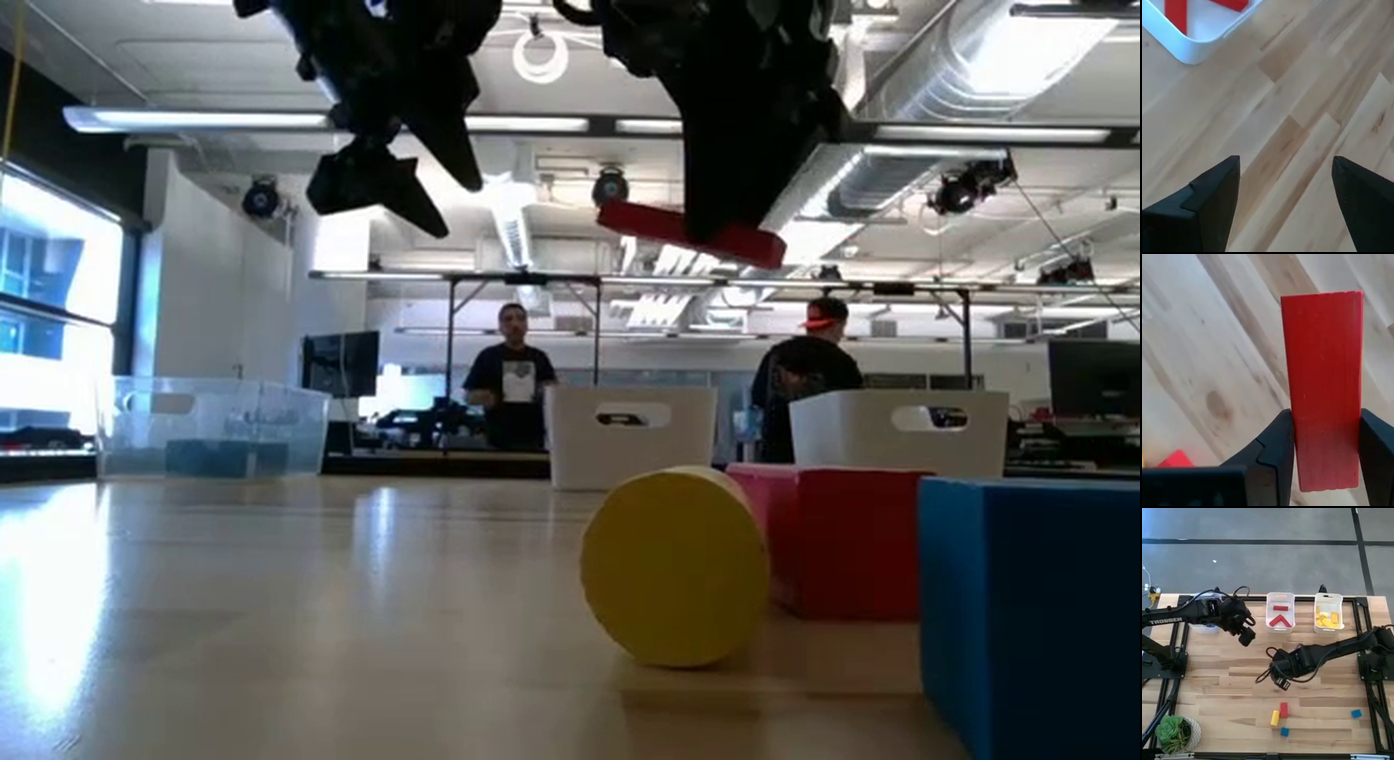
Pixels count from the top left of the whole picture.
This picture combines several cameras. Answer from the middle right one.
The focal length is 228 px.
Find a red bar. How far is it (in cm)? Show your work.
Location: (1323, 387)
Edges: (1290, 394), (1361, 388)
Apparent span = √((1361 − 1290)² + (394 − 388)²) = 71 px
Physical span ≈ 2.8 cm
Distance from the camera = focal length × physical span ÷ apparent span = 228 × 2.8 ÷ 71 = 9.0 cm
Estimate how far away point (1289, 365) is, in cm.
8.5
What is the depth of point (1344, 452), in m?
0.10
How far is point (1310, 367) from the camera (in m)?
0.09
